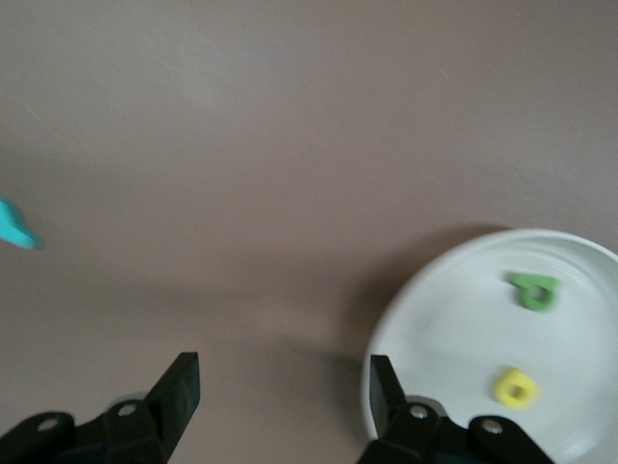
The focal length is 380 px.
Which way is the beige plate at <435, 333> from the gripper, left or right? Compared with the jaws, the beige plate at <435, 333> is off to the right.
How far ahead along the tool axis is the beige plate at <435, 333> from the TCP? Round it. The approach depth from the fingertips to the beige plate at <435, 333> is about 0.08m.
